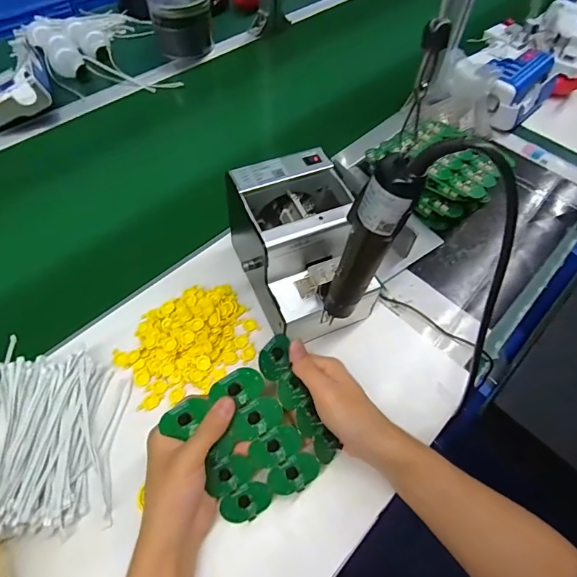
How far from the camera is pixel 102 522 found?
0.405 meters

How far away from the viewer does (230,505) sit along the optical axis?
409mm

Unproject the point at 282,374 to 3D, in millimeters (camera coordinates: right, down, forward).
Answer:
(-6, 81, 397)

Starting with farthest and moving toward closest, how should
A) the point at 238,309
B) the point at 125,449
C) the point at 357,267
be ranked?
the point at 238,309
the point at 125,449
the point at 357,267

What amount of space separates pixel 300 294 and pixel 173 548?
0.857 ft

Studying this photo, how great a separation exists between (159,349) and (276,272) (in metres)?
0.168

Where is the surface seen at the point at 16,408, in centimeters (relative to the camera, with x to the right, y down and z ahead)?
(-28.6, 12.4, 43.2)

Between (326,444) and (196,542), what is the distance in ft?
0.472

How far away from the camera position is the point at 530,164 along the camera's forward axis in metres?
0.718

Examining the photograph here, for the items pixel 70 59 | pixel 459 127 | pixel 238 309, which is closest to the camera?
pixel 238 309

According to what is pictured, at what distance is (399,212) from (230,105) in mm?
855

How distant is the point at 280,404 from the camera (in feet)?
1.285

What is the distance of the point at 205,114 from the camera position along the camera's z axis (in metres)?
1.014

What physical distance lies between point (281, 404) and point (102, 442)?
0.660 ft

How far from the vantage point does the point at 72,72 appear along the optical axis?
78.2 cm

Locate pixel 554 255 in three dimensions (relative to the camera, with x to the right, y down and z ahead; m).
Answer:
(0.392, -0.050, 0.603)

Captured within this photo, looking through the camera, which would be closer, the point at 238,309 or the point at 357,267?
the point at 357,267

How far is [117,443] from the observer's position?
0.441 meters

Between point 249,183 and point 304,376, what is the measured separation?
8.78 inches

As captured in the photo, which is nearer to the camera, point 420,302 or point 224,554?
point 224,554

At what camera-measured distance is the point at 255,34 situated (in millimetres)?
918

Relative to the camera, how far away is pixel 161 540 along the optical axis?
34.6cm

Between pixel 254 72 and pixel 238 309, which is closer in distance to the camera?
pixel 238 309
